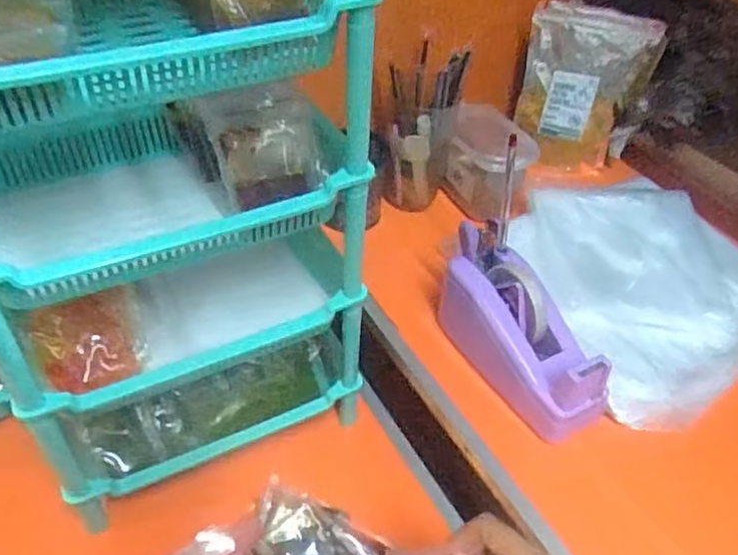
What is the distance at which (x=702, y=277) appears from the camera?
2.363ft

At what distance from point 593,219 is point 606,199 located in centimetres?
4.4

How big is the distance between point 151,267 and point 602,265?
49.6 centimetres

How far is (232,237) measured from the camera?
1.638 feet

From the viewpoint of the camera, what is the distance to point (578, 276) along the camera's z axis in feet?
2.37

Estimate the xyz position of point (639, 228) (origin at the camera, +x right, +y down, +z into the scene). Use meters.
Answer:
(0.320, -0.058, 0.766)

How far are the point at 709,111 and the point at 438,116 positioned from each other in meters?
0.39

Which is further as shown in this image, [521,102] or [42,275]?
[521,102]

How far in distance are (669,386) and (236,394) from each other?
1.437 feet

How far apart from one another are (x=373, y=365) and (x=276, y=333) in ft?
0.58

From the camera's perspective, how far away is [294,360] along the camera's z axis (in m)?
0.70

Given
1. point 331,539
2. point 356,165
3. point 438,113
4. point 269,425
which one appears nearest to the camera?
point 356,165

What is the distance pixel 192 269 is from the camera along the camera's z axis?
2.317ft

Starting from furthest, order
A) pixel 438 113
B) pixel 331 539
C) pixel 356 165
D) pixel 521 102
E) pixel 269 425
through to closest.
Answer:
pixel 521 102, pixel 438 113, pixel 269 425, pixel 331 539, pixel 356 165

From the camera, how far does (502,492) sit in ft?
1.92

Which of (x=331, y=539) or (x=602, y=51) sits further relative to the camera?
(x=602, y=51)

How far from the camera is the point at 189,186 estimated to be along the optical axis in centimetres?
57.1

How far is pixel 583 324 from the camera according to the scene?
26.30 inches

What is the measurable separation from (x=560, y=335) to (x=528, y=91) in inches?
15.70

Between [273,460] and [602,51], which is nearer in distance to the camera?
[273,460]

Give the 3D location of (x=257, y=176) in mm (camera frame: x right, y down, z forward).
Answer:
(-88, -80, 509)

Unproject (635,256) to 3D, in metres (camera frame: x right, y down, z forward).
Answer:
(0.302, -0.024, 0.735)

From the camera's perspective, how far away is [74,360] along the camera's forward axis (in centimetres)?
55.7
